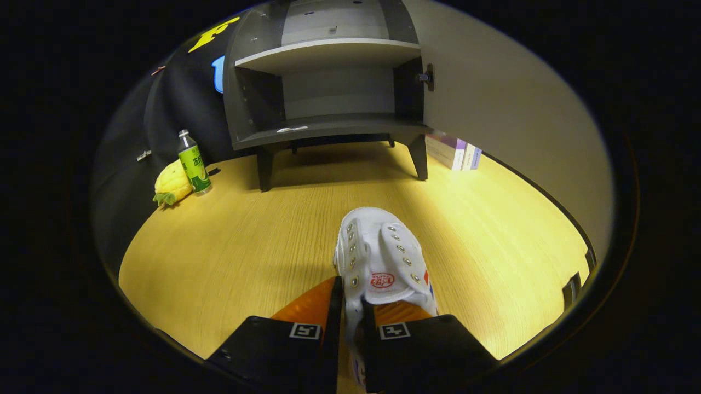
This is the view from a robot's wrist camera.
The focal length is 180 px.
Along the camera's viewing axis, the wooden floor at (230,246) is 8.5 inches out.
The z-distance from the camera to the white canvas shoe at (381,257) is 5.0 inches.
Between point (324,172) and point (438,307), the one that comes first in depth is point (438,307).
